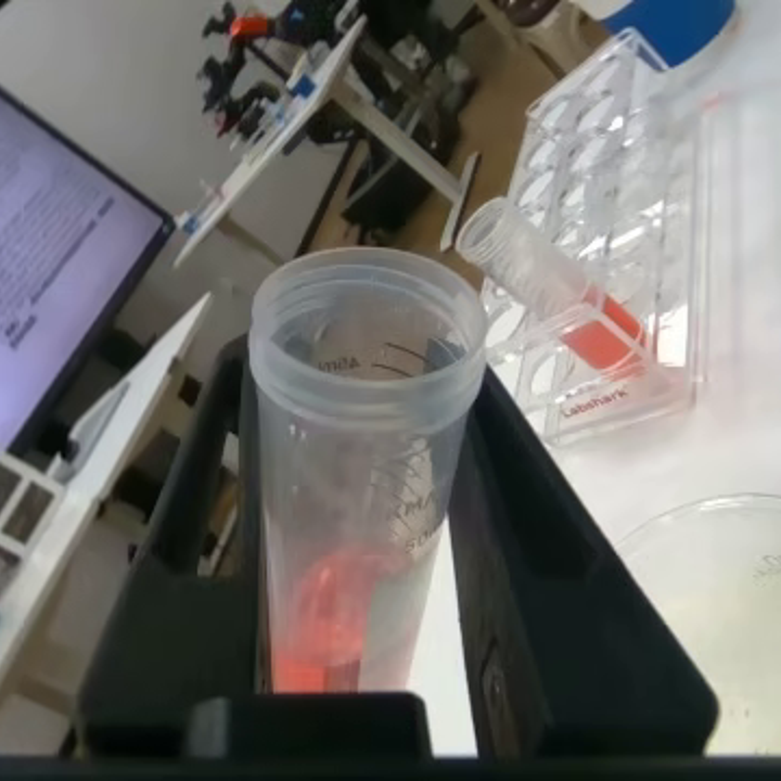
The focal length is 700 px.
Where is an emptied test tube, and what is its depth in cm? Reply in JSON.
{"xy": [502, 241], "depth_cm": 30.9}
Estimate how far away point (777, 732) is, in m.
0.22
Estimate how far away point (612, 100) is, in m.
0.40
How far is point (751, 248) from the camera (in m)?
0.34
